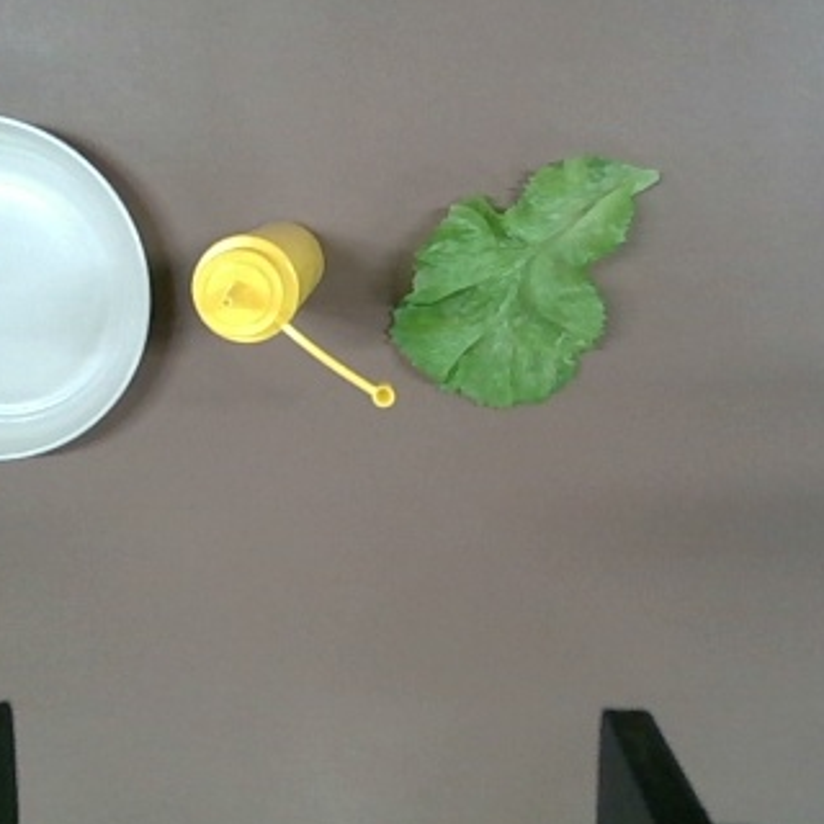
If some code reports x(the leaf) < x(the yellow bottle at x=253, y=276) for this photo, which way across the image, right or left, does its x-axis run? Left
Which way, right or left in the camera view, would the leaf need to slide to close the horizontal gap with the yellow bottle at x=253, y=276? Left
